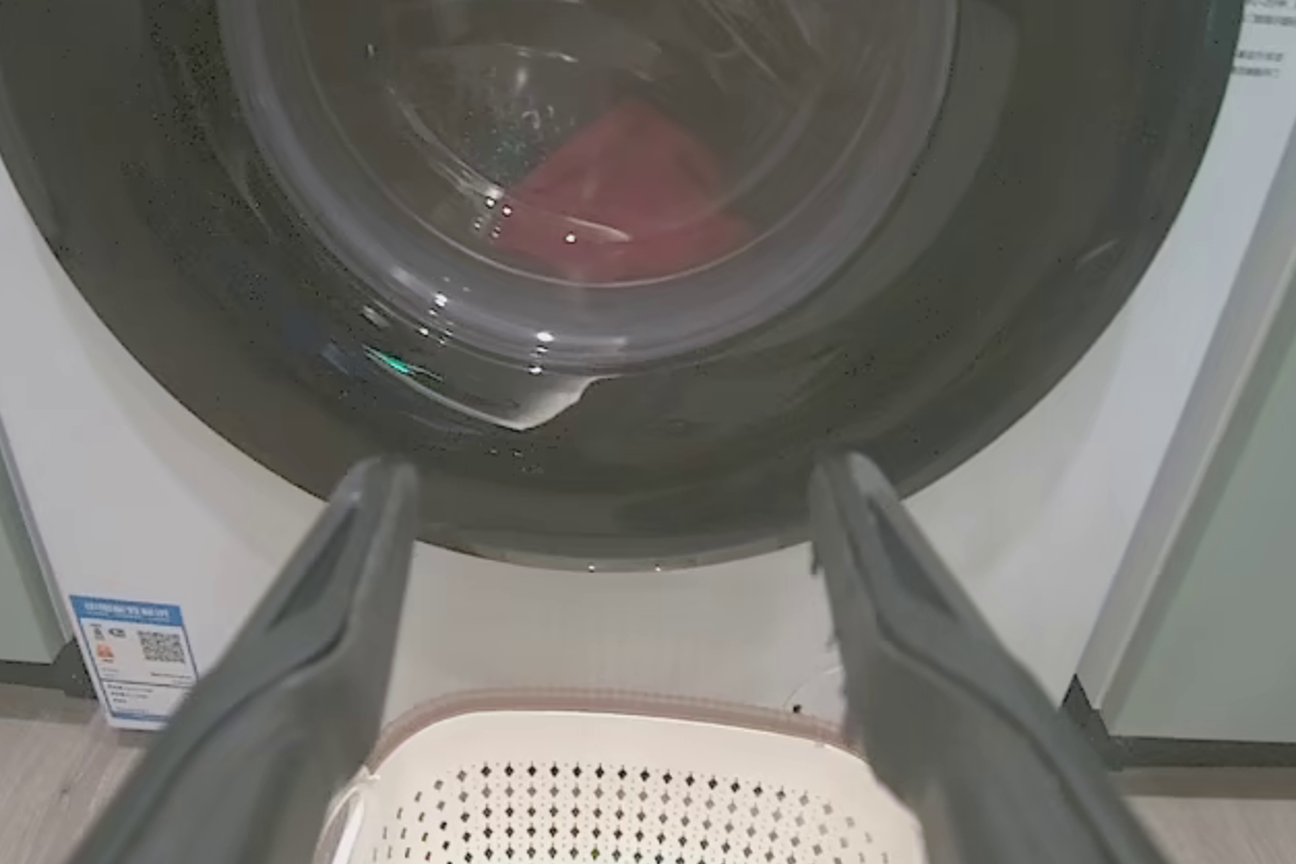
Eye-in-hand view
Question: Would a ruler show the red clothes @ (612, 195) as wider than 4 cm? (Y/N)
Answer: Y

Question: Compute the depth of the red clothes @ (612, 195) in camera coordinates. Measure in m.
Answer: Around 0.472 m

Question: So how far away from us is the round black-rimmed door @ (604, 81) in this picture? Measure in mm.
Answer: Around 444 mm

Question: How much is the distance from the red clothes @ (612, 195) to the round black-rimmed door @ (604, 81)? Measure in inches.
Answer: Around 2.1 in

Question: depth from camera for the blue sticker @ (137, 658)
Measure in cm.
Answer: Around 62.1 cm

